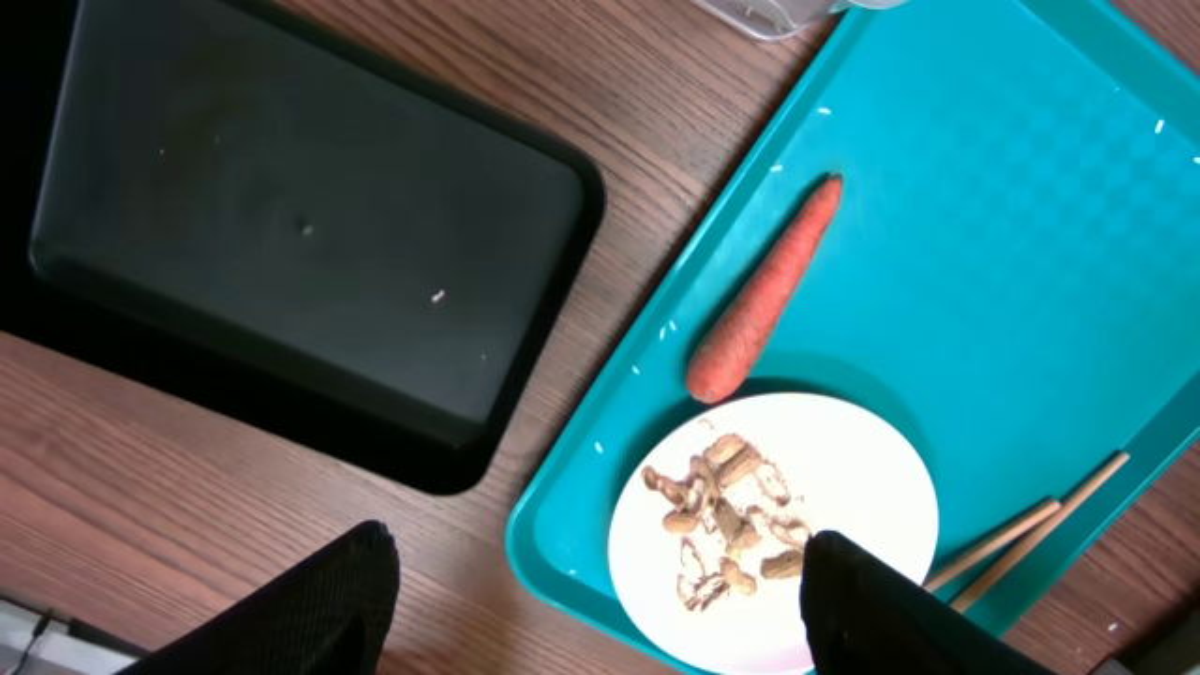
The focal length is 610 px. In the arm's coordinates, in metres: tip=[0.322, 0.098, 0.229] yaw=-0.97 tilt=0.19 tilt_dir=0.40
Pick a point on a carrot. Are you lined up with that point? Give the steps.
Carrot: at (722, 362)
Going straight down, the gripper lands at: (583, 285)
Error right in the image ≈ 0.070 m
Error up in the image ≈ -0.034 m
Image right, in the arm's axes = (cos(yaw), sin(yaw)) = (cos(-0.97), sin(-0.97)) = (0.565, -0.825)
Image up, in the arm's axes = (-sin(yaw), cos(yaw)) = (0.825, 0.565)
Move = error right × image right + error up × image up = 0.070 × (0.565, -0.825) + (-0.034) × (0.825, 0.565) = (0.011, -0.077) m
Target = tip + move = (0.322, 0.098) + (0.011, -0.077) = (0.333, 0.021) m
Length of the move = √(0.011² + (-0.077)²) = 0.078 m
Lined up (within 0.02 m)? 0.078 ≥ 0.02, so no
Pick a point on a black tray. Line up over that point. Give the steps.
Black tray: at (302, 250)
Going straight down, the gripper lands at: (583, 285)
Error right in the image ≈ -0.144 m
Error up in the image ≈ 0.018 m
Image right, in the arm's axes = (cos(yaw), sin(yaw)) = (cos(-0.97), sin(-0.97)) = (0.565, -0.825)
Image up, in the arm's axes = (-sin(yaw), cos(yaw)) = (0.825, 0.565)
Move = error right × image right + error up × image up = -0.144 × (0.565, -0.825) + 0.018 × (0.825, 0.565) = (-0.067, 0.129) m
Target = tip + move = (0.322, 0.098) + (-0.067, 0.129) = (0.255, 0.227) m
Length of the move = √((-0.067)² + 0.129²) = 0.145 m
Lined up already (within 0.02 m)? 0.145 ≥ 0.02, so no
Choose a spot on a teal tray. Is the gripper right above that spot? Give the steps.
Teal tray: at (994, 315)
Going straight down, the gripper lands at: (583, 285)
Error right in the image ≈ 0.224 m
Error up in the image ≈ -0.014 m
Image right, in the arm's axes = (cos(yaw), sin(yaw)) = (cos(-0.97), sin(-0.97)) = (0.565, -0.825)
Image up, in the arm's axes = (-sin(yaw), cos(yaw)) = (0.825, 0.565)
Move = error right × image right + error up × image up = 0.224 × (0.565, -0.825) + (-0.014) × (0.825, 0.565) = (0.115, -0.193) m
Target = tip + move = (0.322, 0.098) + (0.115, -0.193) = (0.437, -0.095) m
Length of the move = √(0.115² + (-0.193)²) = 0.225 m
Lined up (within 0.02 m)? 0.225 ≥ 0.02, so no
